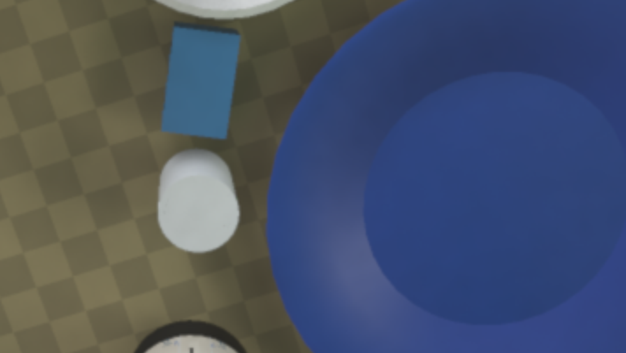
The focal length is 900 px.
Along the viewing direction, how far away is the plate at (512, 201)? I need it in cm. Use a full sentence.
Looking through the camera, the plate at (512, 201) is about 37.2 cm away.
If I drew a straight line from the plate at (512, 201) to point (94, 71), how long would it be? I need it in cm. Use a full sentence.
Measured in 3D, the distance from the plate at (512, 201) to point (94, 71) is 17.3 cm.
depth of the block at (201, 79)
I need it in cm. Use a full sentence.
Judging by eye, the block at (201, 79) is 32.3 cm from the camera.
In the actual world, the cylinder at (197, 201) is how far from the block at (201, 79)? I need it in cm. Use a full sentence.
In the real scene, the cylinder at (197, 201) and the block at (201, 79) are separated by 4.4 cm, point to point.
